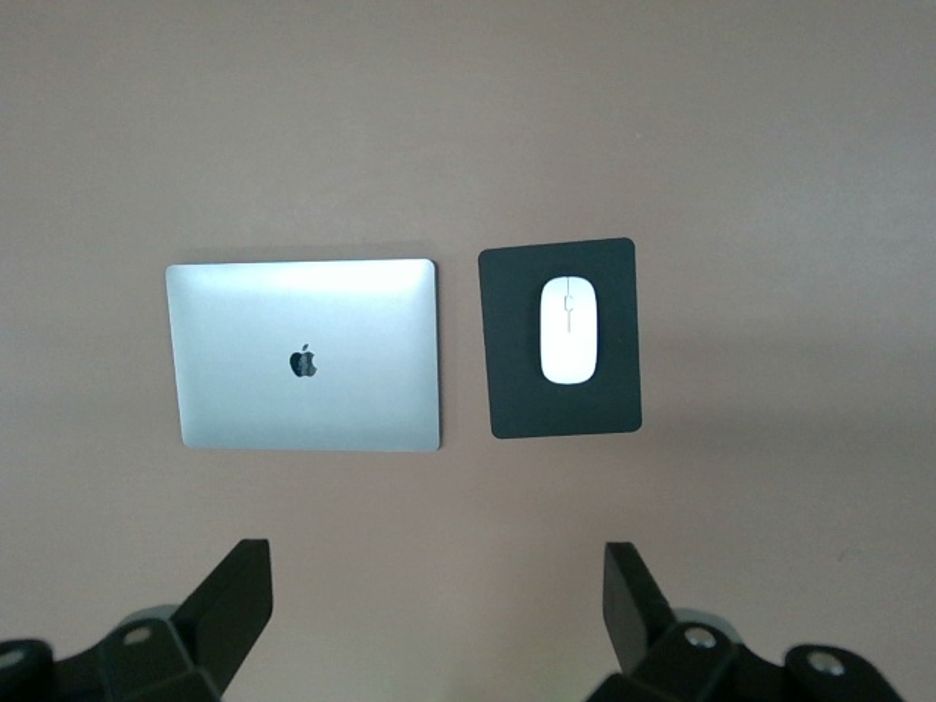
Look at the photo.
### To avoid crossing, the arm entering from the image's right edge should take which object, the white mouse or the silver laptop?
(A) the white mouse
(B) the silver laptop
(A) the white mouse

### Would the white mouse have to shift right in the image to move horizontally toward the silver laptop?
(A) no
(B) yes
(A) no

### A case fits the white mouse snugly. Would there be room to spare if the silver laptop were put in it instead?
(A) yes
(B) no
(B) no

